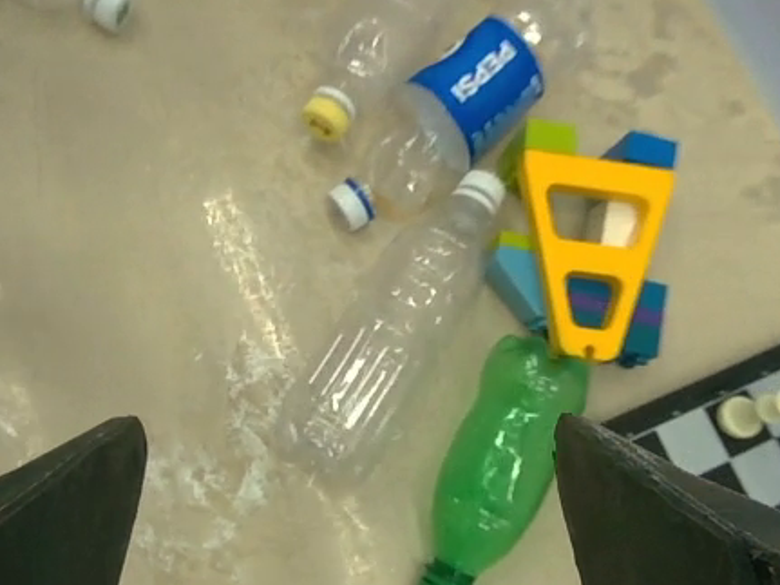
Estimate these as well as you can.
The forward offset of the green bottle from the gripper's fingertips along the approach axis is 0.110 metres.
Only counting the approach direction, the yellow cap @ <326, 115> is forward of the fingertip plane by 0.312 metres.
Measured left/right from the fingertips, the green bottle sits 0.077 metres to the right.
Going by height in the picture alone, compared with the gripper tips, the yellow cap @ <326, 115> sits higher.
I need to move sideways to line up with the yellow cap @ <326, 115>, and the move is 0.016 metres to the left.
